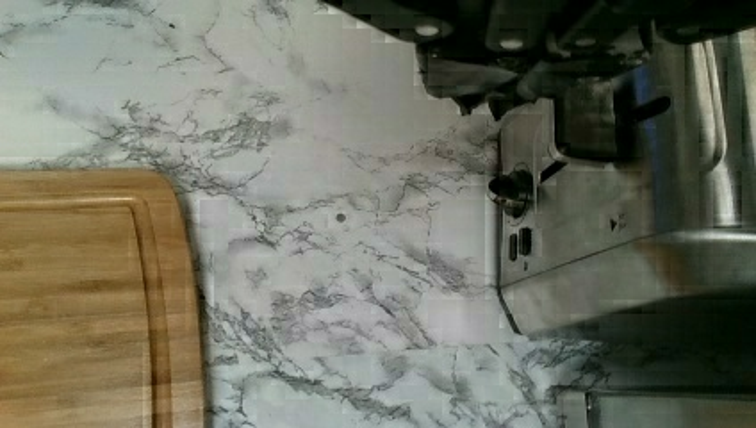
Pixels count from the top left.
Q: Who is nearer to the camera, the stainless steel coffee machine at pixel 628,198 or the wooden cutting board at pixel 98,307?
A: The stainless steel coffee machine.
